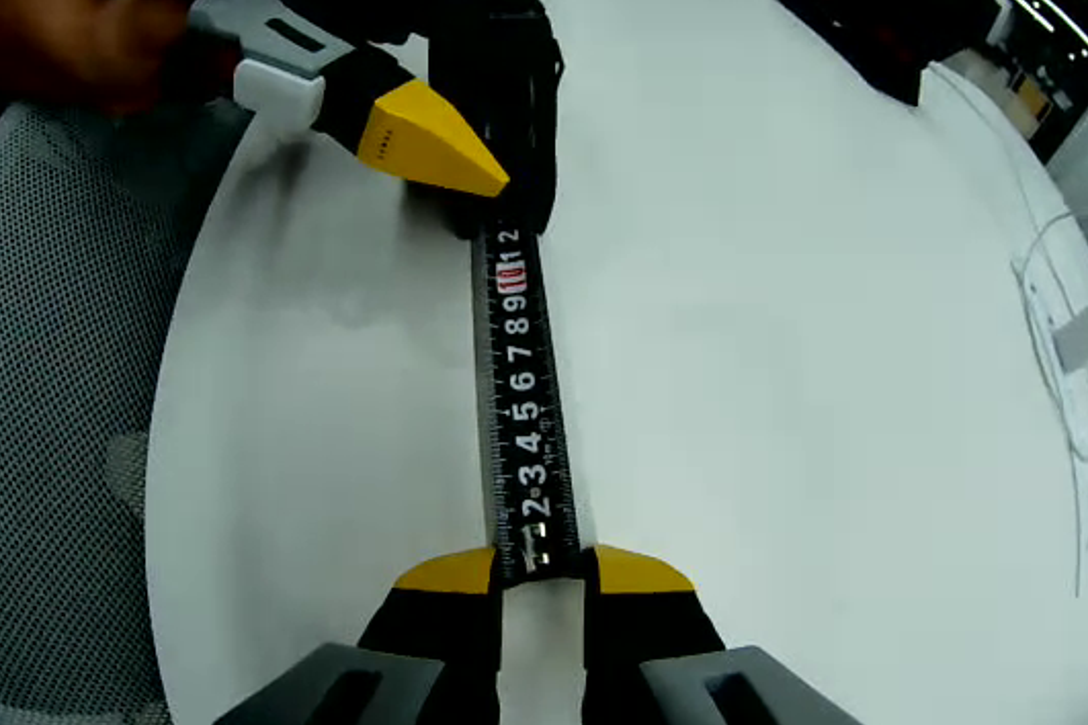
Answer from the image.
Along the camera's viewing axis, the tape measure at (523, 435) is 119 mm out.
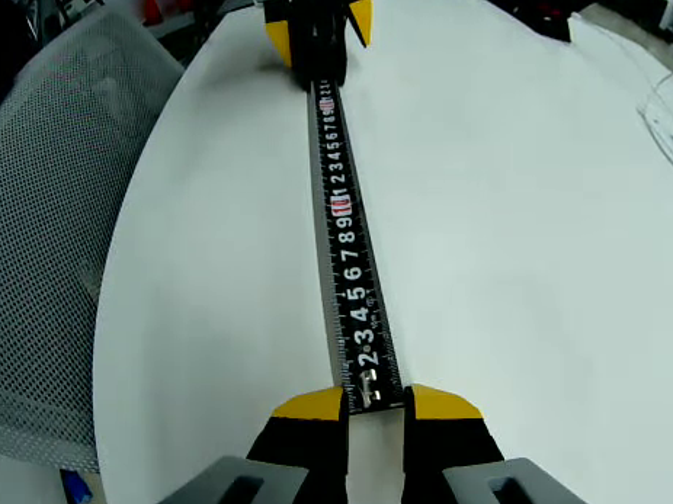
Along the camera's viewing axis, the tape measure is 133 mm out.
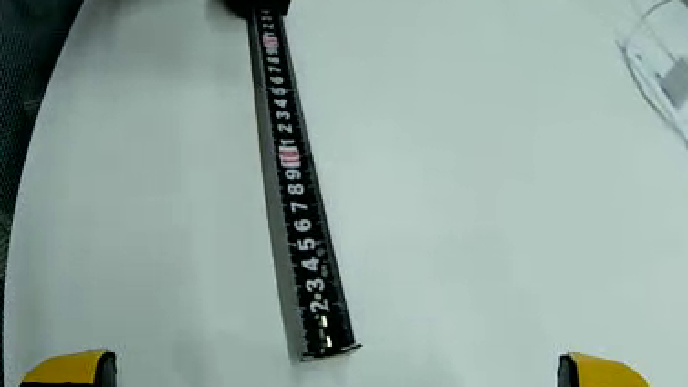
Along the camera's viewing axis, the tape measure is 175 mm out.
